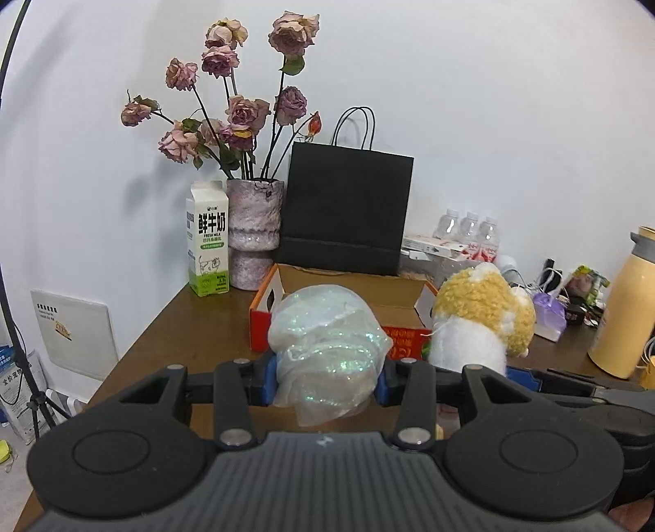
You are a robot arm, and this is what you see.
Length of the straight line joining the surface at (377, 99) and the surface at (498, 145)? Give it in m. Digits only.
0.353
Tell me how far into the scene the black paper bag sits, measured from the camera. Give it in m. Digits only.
0.618
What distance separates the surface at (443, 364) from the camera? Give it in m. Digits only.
0.169
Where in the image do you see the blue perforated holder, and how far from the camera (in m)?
not in this picture
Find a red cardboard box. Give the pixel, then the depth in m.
(262, 315), 0.420 m
